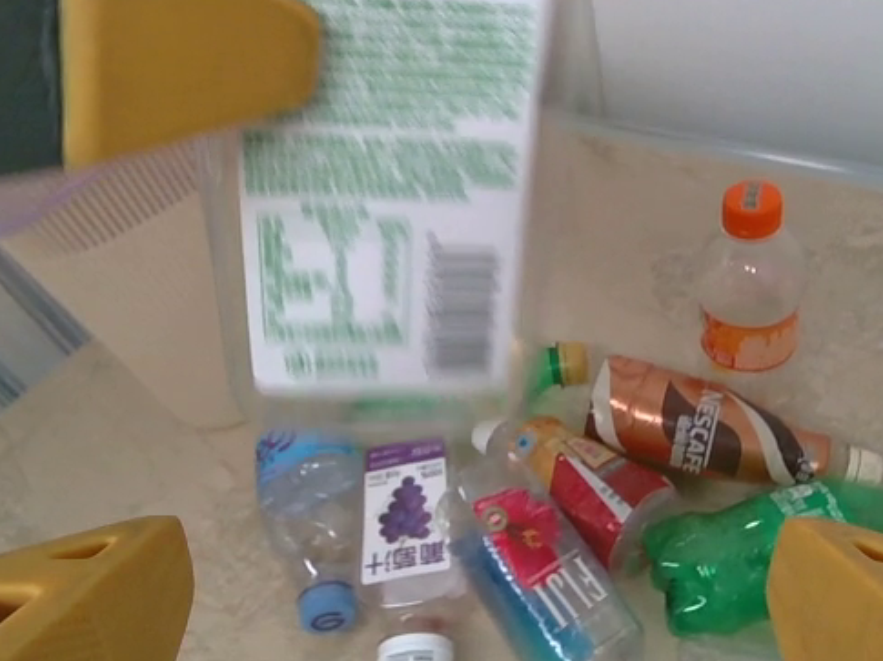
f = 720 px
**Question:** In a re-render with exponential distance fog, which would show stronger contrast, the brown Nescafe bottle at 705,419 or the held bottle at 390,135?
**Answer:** The held bottle.

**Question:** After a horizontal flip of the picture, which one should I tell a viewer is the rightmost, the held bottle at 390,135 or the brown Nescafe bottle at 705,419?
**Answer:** The held bottle.

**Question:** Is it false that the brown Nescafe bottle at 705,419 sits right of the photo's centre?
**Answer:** No.

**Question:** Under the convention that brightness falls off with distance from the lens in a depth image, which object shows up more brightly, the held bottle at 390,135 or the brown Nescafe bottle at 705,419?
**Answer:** The held bottle.

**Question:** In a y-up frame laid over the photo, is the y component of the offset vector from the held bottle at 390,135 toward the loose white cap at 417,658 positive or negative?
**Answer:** Negative.

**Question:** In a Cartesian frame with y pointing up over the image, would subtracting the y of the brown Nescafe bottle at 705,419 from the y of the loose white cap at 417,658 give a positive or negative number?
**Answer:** Negative.

